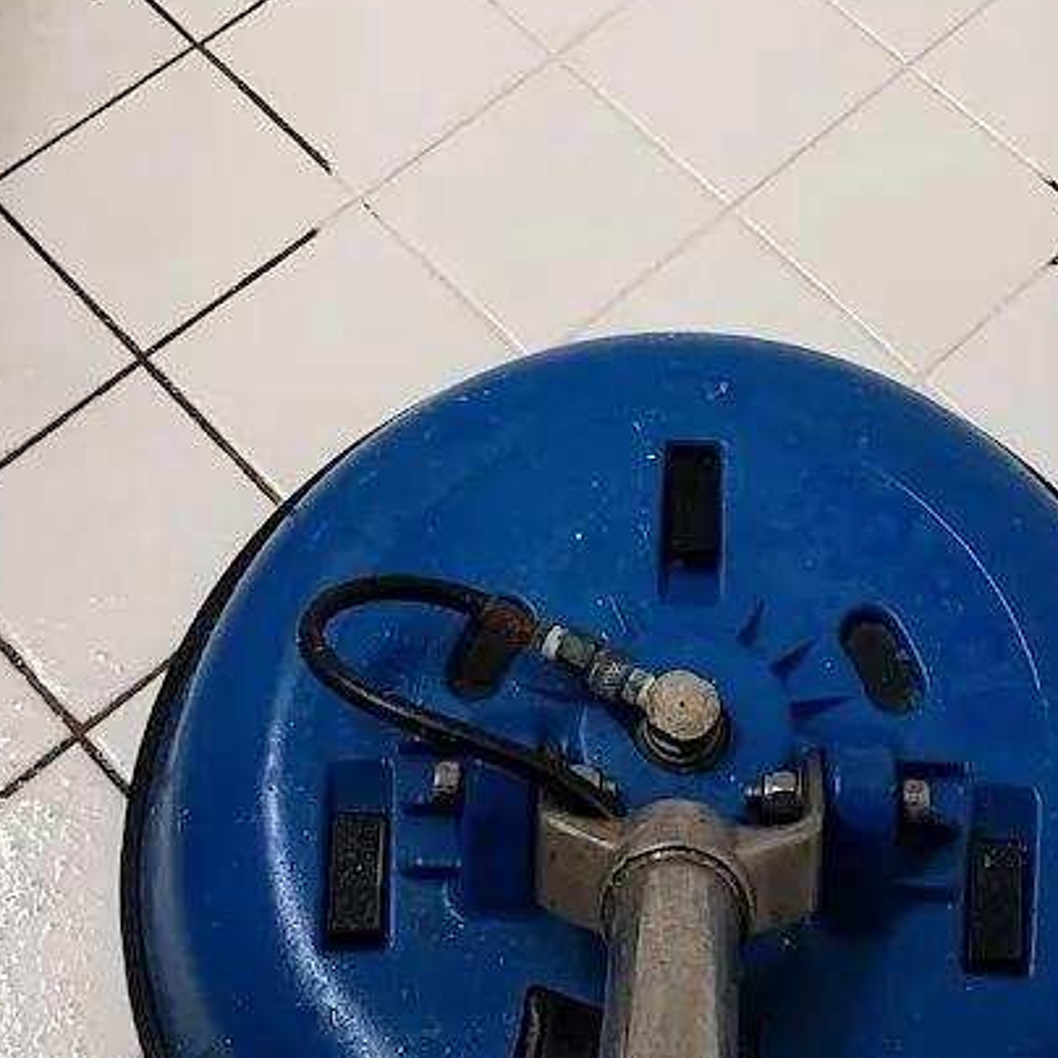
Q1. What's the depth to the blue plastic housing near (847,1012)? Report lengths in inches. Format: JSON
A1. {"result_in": 37.2}

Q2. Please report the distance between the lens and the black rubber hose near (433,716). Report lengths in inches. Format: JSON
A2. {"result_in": 36.1}

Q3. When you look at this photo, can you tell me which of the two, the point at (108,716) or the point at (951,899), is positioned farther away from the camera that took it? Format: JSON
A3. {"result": "point at (108,716)"}

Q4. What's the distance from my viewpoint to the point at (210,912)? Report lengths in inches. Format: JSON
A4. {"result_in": 38.8}

